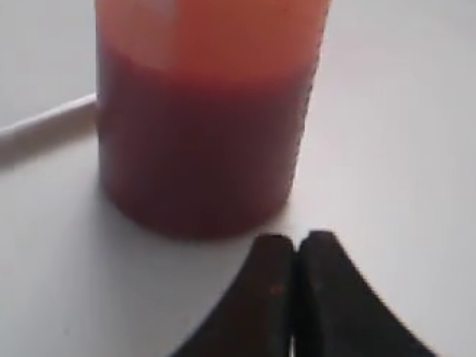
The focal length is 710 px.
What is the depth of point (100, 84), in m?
0.214
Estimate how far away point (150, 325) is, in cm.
20.9
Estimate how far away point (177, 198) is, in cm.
21.9
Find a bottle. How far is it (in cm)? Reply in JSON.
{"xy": [209, 10], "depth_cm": 17.8}
